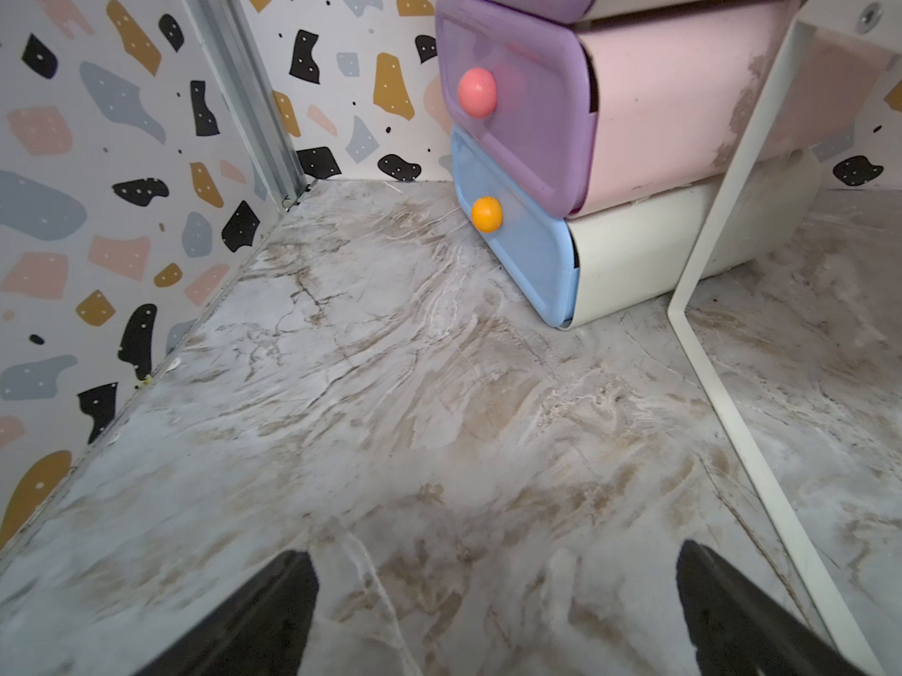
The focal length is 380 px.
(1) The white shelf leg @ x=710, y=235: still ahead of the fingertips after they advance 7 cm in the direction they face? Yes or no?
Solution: yes
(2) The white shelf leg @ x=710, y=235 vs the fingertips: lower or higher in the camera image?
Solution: higher
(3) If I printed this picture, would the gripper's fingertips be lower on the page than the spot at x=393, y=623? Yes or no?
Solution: no
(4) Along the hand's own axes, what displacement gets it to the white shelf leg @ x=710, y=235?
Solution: right: 12.8 cm, then up: 4.4 cm, then forward: 16.8 cm
